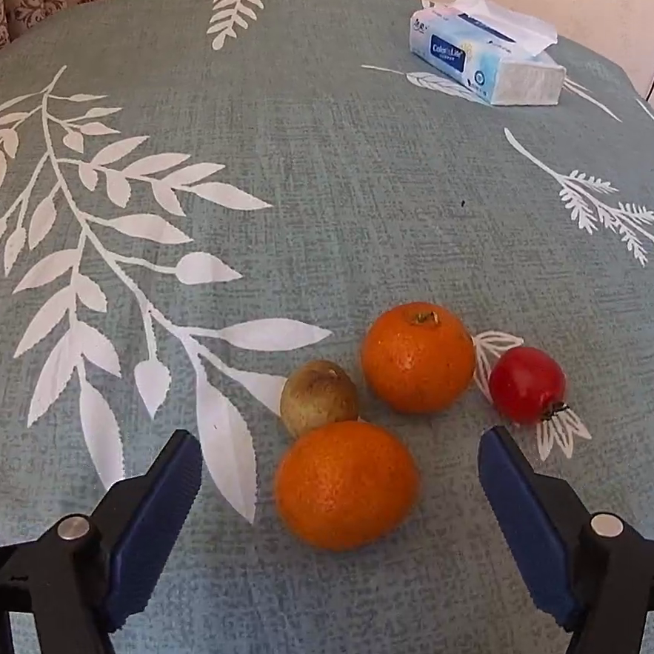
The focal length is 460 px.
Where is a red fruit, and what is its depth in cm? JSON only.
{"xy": [526, 384], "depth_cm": 15.0}
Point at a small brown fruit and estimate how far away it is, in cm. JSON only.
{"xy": [318, 395], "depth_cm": 13.6}
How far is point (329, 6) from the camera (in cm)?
40.6
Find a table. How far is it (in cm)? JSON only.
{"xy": [270, 152], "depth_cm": 24.7}
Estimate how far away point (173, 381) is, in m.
0.154
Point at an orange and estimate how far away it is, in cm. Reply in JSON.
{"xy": [344, 484], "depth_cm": 10.8}
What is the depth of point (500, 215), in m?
0.239
